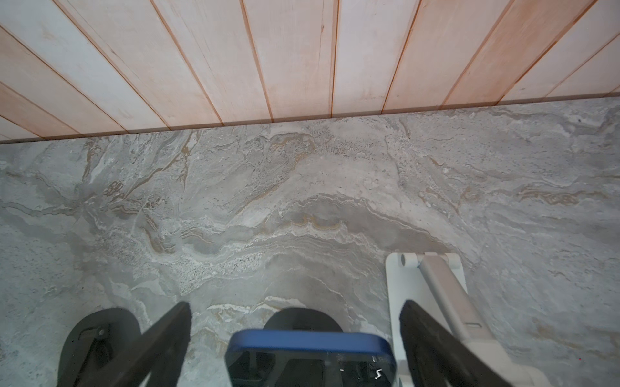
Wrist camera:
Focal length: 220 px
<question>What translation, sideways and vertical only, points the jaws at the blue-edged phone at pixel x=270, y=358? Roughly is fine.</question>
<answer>Left: 1 centimetre / down: 1 centimetre</answer>
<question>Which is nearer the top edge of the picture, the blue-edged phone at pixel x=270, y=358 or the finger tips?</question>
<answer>The finger tips</answer>
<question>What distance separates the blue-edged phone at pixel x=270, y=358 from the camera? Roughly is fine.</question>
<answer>Around 9 centimetres</answer>
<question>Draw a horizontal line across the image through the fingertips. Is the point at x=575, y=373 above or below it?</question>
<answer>Below</answer>
